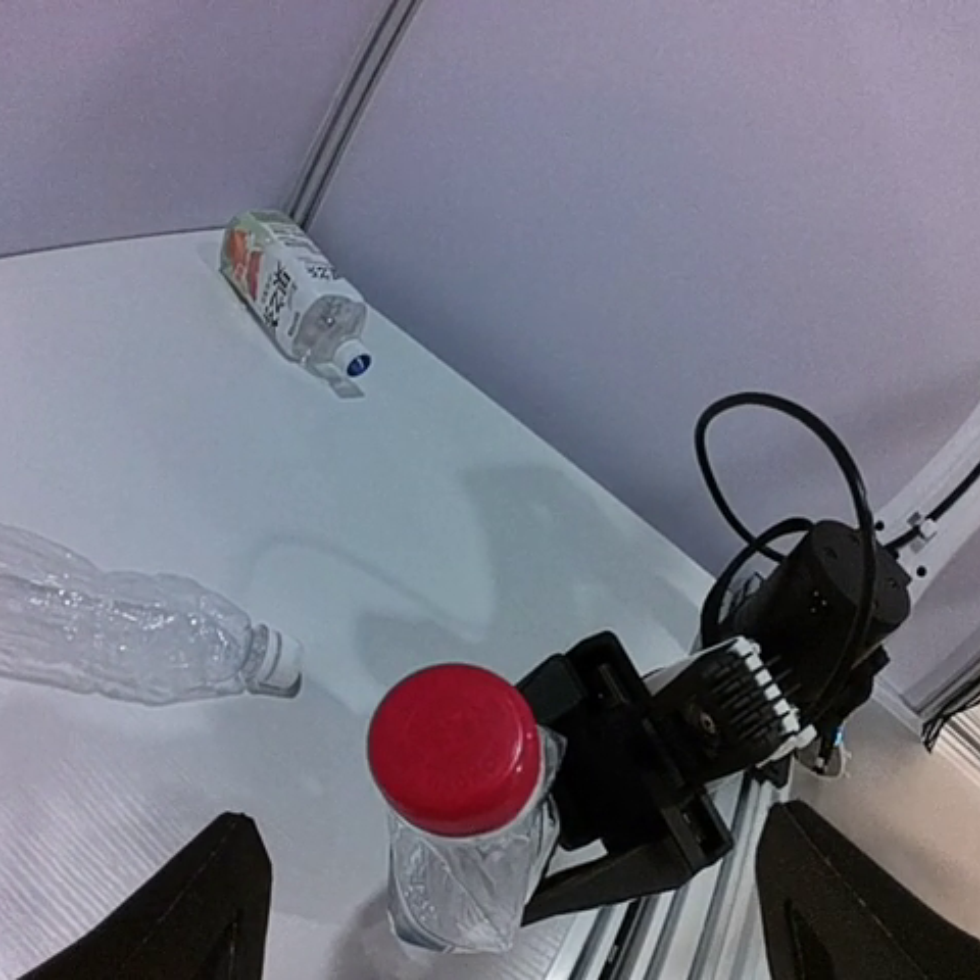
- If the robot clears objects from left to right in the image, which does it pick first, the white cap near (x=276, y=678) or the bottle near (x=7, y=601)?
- the bottle
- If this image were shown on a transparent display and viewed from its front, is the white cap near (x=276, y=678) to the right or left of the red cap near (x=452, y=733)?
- left
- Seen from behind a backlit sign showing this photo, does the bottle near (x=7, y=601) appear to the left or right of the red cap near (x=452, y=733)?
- right
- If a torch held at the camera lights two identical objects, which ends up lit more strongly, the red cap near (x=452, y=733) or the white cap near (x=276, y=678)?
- the red cap
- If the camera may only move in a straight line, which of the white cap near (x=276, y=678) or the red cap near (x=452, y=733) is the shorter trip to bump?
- the red cap
